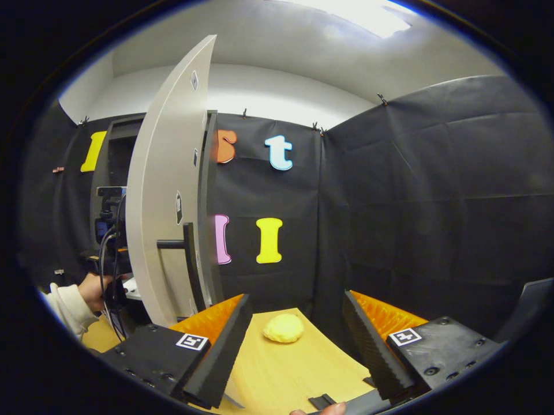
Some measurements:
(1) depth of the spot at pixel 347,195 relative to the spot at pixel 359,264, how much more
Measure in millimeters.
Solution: ~107 mm
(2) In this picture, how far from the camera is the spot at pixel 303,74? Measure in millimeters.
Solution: ~1287 mm
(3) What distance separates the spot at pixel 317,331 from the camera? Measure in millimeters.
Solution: ~538 mm
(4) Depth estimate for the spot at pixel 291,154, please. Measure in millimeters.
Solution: ~996 mm
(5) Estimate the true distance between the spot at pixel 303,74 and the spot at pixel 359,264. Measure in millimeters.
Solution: ~1816 mm
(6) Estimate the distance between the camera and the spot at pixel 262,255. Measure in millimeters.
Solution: ~903 mm
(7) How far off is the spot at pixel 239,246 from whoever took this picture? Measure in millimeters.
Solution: ~871 mm
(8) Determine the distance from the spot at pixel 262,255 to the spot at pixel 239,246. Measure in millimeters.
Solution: ~130 mm
